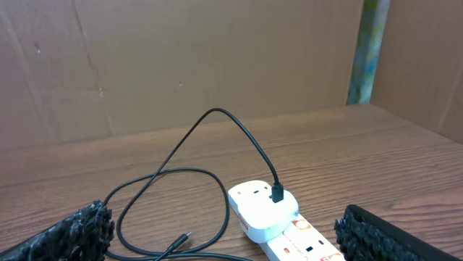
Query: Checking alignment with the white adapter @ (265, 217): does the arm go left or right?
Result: Right.
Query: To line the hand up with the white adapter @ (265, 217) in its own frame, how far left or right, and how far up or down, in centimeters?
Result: Right by 3.9 centimeters, down by 12.3 centimeters.
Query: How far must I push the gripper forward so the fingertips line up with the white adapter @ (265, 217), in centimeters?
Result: 12.3 centimeters.
